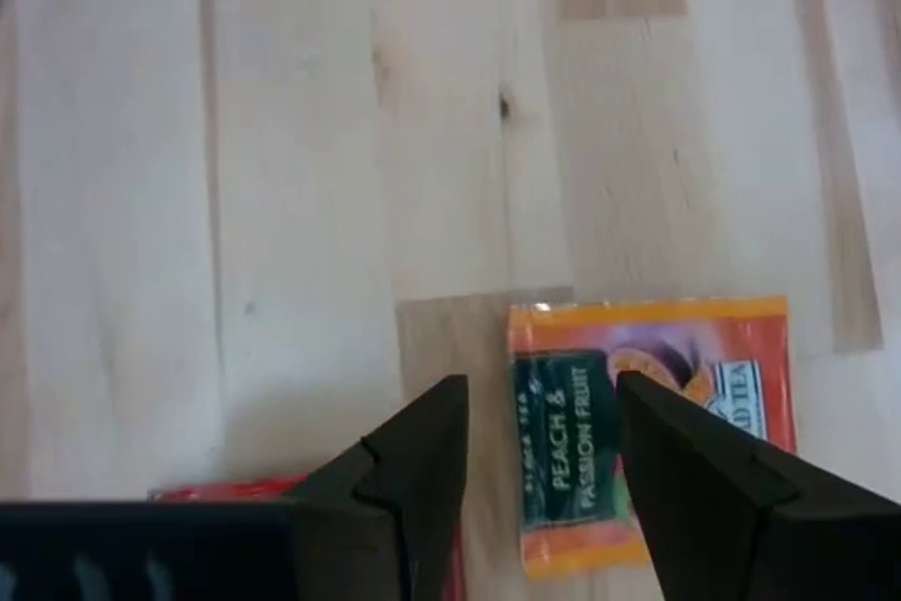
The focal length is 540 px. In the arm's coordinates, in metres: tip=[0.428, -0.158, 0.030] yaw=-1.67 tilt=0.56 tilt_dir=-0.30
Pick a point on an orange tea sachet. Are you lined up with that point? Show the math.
Orange tea sachet: at (568, 438)
Going straight down, the gripper lands at: (525, 403)
Offset right in the image ≈ 0.011 m
Offset up in the image ≈ -0.009 m
Image right, in the arm's axes = (cos(yaw), sin(yaw)) = (cos(-1.67), sin(-1.67)) = (-0.099, -0.995)
Image up, in the arm's axes = (-sin(yaw), cos(yaw)) = (0.995, -0.099)
Move = offset right × image right + offset up × image up = 0.011 × (-0.099, -0.995) + (-0.009) × (0.995, -0.099) = (-0.010, -0.010) m
Goal = tip + move = (0.428, -0.158) + (-0.010, -0.010) = (0.418, -0.168) m
Length of the move = √((-0.010)² + (-0.010)²) = 0.014 m
Lined up (within 0.02 m)? 0.014 < 0.02, so yes
